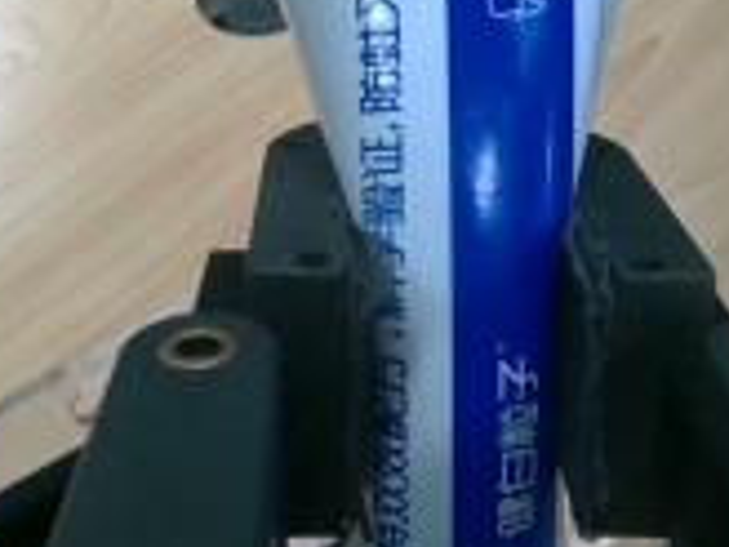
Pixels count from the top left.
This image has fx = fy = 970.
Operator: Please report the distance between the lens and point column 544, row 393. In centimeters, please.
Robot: 8.9 centimetres
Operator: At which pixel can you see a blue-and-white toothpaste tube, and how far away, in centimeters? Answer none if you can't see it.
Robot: column 482, row 131, 8.4 centimetres
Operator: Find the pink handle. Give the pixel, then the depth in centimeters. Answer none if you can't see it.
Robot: none
